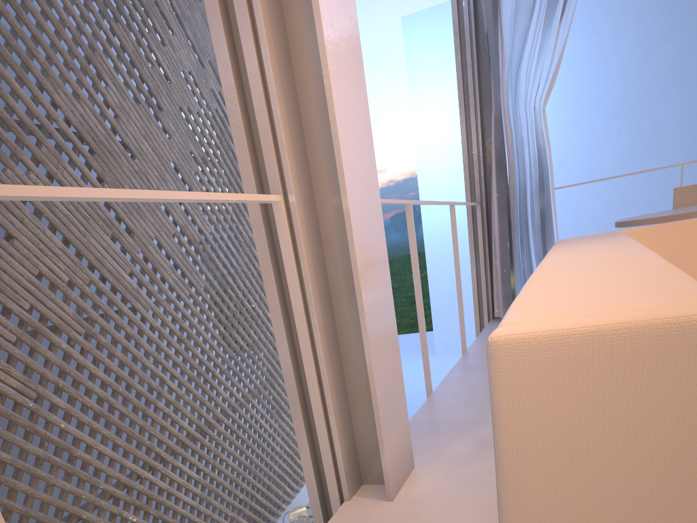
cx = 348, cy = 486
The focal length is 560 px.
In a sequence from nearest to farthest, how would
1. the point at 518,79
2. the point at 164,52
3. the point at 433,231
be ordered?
the point at 518,79
the point at 164,52
the point at 433,231

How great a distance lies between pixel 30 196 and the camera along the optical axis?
0.44 m

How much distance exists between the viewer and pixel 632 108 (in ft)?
22.5

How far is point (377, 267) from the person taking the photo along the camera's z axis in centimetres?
88

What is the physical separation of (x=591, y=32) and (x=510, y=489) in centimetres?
884

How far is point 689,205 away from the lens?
2102mm

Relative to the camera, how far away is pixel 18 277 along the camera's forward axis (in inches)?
83.4

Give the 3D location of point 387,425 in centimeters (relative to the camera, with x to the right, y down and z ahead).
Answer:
(6, -10, 92)

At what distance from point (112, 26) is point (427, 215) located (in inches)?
243

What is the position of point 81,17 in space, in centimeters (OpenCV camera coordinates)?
(-124, -218, 260)

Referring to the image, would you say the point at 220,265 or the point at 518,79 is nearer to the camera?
the point at 518,79

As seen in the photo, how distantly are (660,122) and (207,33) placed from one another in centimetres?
590

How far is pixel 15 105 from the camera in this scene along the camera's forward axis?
7.04ft

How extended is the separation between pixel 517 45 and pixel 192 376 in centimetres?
217

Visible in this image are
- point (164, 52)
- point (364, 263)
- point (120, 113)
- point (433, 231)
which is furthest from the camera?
point (433, 231)

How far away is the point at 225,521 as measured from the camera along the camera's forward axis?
11.6ft

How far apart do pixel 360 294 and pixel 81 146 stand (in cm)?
237

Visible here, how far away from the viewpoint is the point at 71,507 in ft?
7.60

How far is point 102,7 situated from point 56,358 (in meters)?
1.79

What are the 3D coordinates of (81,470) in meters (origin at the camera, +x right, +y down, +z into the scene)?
(-1.14, -0.07, 2.38)

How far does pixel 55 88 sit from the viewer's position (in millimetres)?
2347

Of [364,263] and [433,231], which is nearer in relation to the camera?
[364,263]
